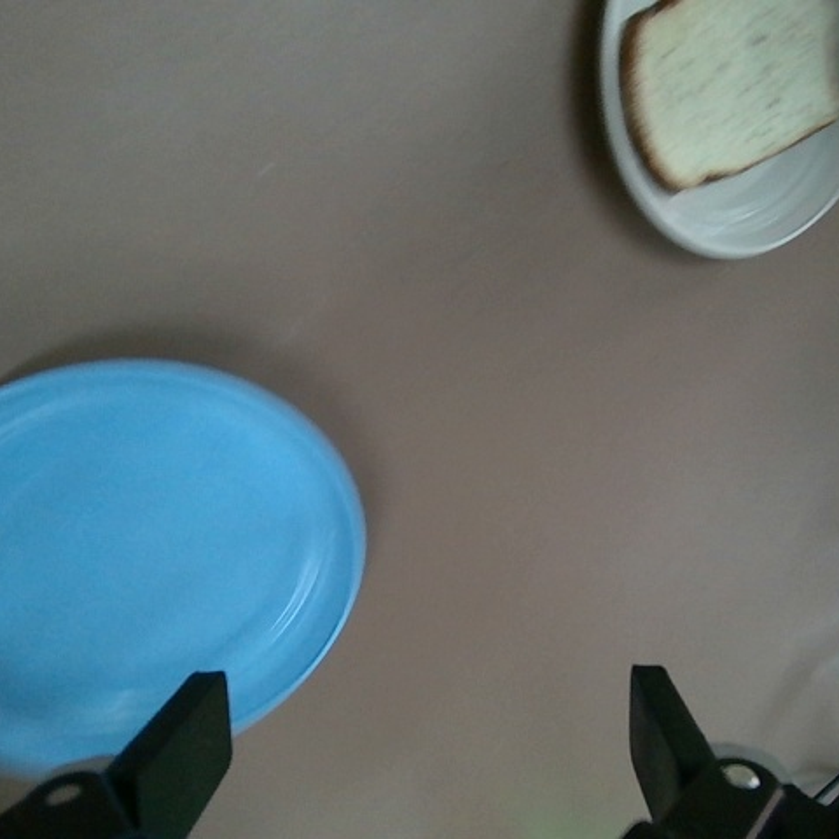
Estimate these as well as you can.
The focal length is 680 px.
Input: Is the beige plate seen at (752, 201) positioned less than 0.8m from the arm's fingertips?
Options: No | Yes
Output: Yes
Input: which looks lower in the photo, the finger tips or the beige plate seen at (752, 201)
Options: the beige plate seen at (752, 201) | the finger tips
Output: the finger tips
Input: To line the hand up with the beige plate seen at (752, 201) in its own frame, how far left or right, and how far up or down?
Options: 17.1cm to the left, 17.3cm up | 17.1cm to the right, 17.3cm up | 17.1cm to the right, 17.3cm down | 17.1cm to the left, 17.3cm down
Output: 17.1cm to the right, 17.3cm up
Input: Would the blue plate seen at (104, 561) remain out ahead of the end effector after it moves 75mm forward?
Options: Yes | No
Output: Yes
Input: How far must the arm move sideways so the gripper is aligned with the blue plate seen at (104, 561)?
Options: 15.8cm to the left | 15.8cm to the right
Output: 15.8cm to the left
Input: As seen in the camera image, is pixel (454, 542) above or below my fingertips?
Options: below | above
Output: above
